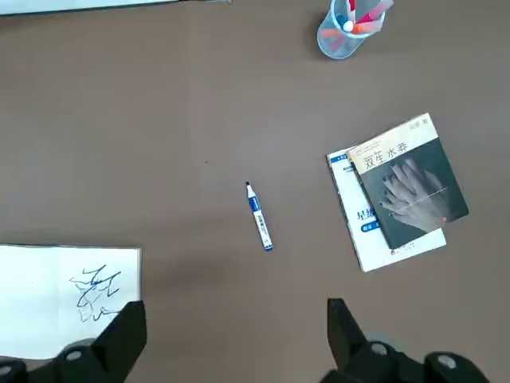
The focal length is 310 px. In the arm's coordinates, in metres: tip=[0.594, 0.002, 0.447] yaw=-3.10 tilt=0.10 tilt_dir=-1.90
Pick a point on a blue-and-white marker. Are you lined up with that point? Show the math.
Blue-and-white marker: at (252, 197)
Going straight down, the gripper lands at: (244, 216)
Error right in the image ≈ 0.016 m
Error up in the image ≈ 0.036 m
Image right, in the arm's axes = (cos(yaw), sin(yaw)) = (cos(-3.10), sin(-3.10)) = (-0.999, -0.042)
Image up, in the arm's axes = (-sin(yaw), cos(yaw)) = (0.042, -0.999)
Move = error right * image right + error up * image up = 0.016 * (-0.999, -0.042) + 0.036 * (0.042, -0.999) = (-0.014, -0.037) m
New position = tip + move = (0.594, 0.002) + (-0.014, -0.037) = (0.580, -0.035) m
Distance to move = sqrt((-0.014)^2 + (-0.037)^2) = 0.040 m
Lined up (within 0.02 m)? 0.040 >= 0.02, so no
